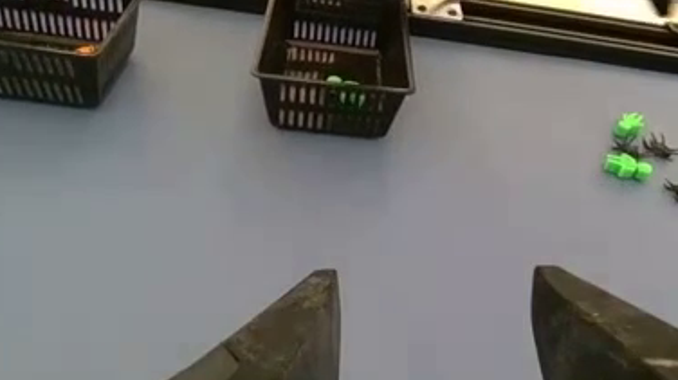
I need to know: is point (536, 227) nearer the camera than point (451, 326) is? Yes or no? no
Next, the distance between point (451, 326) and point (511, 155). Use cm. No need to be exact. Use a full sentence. Measured point to point, point (451, 326) and point (511, 155) are 18 cm apart.
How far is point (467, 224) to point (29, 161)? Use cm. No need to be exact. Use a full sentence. The vector from point (467, 224) to point (29, 161) has a length of 29 cm.
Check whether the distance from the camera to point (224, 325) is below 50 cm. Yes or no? yes
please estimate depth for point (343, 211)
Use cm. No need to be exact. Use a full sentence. The scene depth at point (343, 211) is 38 cm.
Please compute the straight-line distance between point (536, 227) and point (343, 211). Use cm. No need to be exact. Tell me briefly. Straight-line distance, point (536, 227) to point (343, 211): 13 cm.
